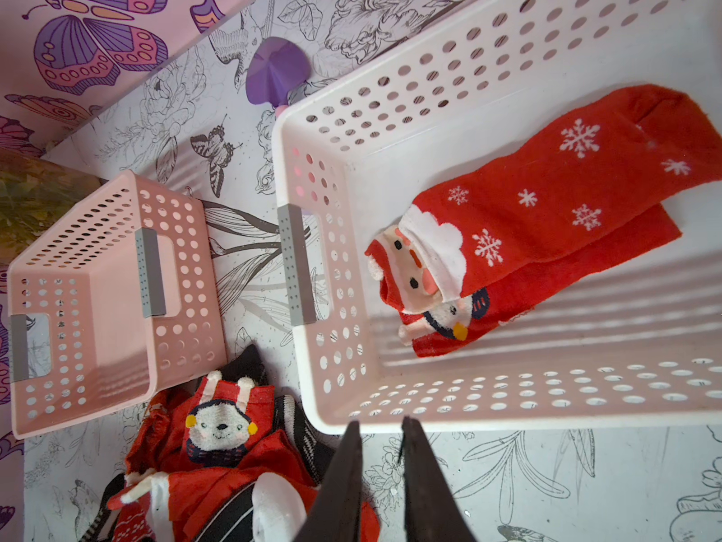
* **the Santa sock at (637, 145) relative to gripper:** Right: 14.5 cm, up: 6.7 cm, forward: 12.2 cm
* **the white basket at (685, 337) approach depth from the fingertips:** 8.5 cm
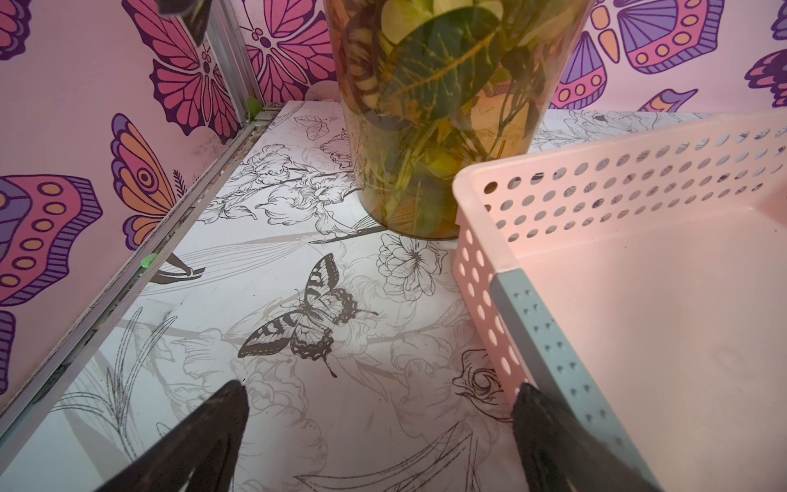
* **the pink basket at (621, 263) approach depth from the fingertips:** 11.1 cm
